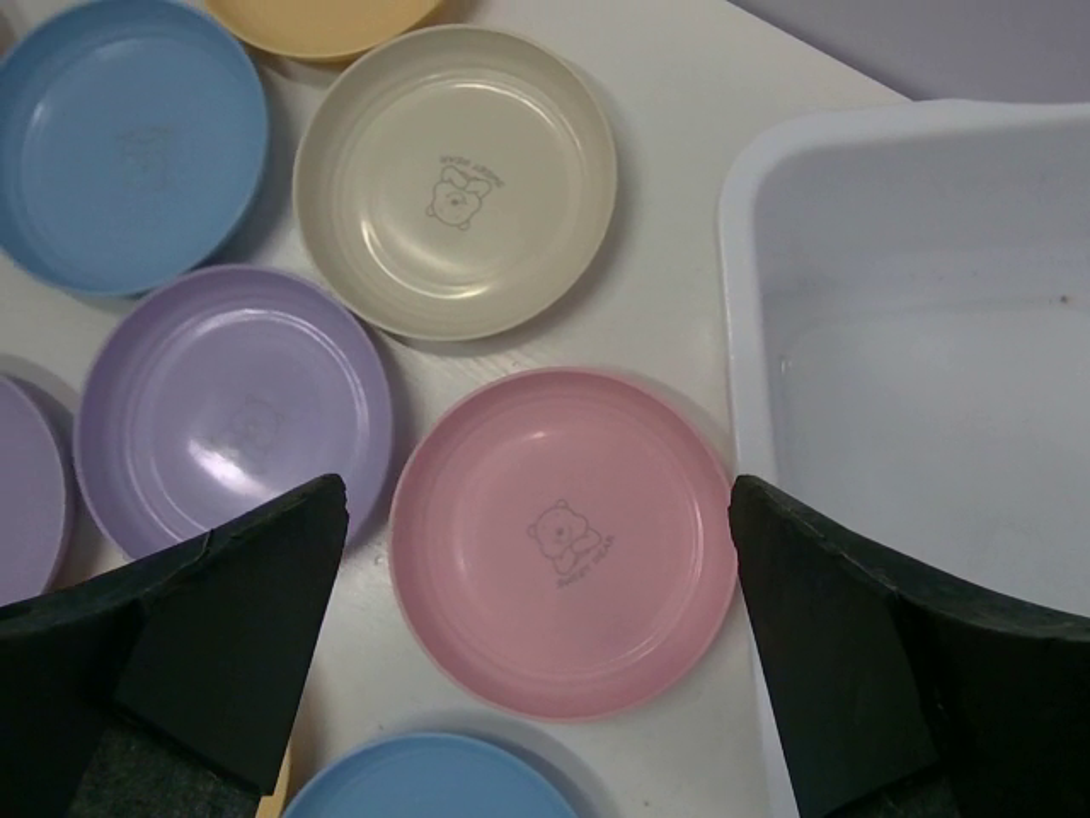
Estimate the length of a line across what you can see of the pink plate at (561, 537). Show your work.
Physical size ~ 20.2 cm
Edge pixels: (563, 370), (563, 720)
Size in pixels = 720 - 370 = 350 px
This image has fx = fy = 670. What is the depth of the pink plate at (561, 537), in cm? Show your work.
Depth = focal length * physical size / size in pixels = 670 * 20.2 / 350 = 38.7 cm
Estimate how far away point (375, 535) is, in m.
0.41
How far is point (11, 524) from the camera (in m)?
0.43
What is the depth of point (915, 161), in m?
0.28
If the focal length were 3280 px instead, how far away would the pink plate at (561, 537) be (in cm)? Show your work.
Depth = focal length * physical size / size in pixels = 3280 * 20.2 / 350 = 189.3 cm
